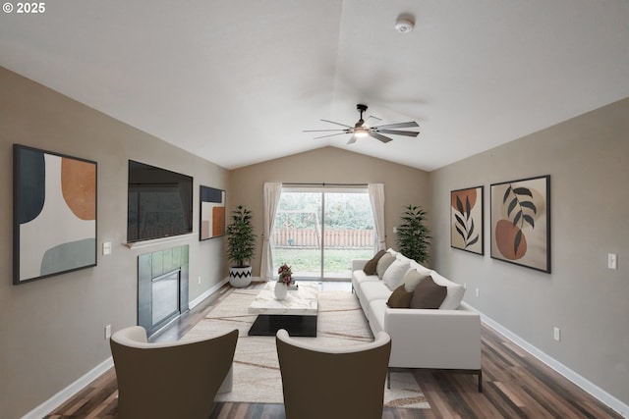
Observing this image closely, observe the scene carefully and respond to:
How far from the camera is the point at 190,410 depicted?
72.9 inches

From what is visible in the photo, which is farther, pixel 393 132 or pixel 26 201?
pixel 393 132

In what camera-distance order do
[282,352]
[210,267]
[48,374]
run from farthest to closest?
1. [210,267]
2. [48,374]
3. [282,352]

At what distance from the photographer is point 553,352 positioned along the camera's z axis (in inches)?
121

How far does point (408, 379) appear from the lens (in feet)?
9.40

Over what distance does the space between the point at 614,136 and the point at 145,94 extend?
12.6ft

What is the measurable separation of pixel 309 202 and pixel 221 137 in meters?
2.76

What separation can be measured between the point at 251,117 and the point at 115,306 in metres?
2.55

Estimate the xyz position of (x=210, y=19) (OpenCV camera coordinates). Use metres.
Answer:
(-0.65, -1.19, 2.01)

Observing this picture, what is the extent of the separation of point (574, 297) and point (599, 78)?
1.85 m

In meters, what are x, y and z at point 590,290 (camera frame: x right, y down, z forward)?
(2.32, 0.69, 2.71)

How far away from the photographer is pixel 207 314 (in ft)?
15.1

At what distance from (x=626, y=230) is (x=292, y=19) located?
2.88 metres

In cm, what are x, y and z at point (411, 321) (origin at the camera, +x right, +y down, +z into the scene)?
(80, 93, 268)

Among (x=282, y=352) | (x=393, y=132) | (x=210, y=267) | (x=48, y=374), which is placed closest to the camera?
(x=282, y=352)

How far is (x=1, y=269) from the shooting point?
6.64 feet

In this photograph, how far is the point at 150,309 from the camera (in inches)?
150

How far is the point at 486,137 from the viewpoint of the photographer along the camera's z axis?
4004 mm

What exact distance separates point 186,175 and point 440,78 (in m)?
3.59

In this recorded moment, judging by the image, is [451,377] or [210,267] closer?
[451,377]

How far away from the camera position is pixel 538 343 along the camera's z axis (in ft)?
10.8

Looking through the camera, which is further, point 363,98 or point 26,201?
point 363,98

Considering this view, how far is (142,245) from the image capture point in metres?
3.61
